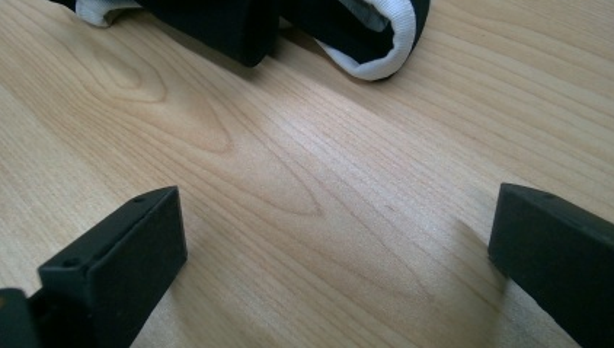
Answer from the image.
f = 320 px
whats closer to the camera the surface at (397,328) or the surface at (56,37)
the surface at (397,328)
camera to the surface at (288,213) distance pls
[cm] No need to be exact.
approximately 10 centimetres
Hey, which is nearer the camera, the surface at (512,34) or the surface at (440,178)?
the surface at (440,178)
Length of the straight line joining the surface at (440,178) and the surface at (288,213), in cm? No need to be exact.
approximately 5 centimetres
